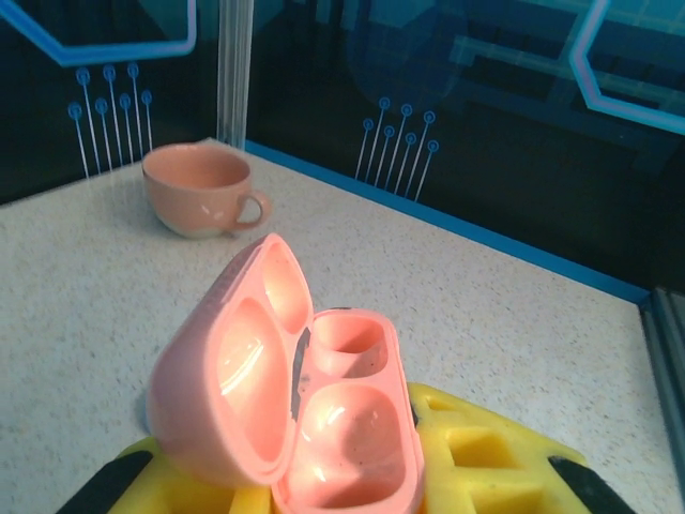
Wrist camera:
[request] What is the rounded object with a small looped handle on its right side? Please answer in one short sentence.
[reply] It is a pink cup.
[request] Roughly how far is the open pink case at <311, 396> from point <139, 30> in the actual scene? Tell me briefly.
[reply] The estimated distance from point <139, 30> to the open pink case at <311, 396> is 62.8cm.
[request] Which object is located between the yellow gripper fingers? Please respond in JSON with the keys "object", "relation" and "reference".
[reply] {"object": "open pink case", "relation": "between", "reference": "yellow gripper fingers"}
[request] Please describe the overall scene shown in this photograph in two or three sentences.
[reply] An open pink plastic case with rounded hollows is in the foreground, between the yellow fingers of a gripper. Behind it, a pink cup stands on a pale speckled surface. The dark walls behind are decorated with blue circuit-like patterns.
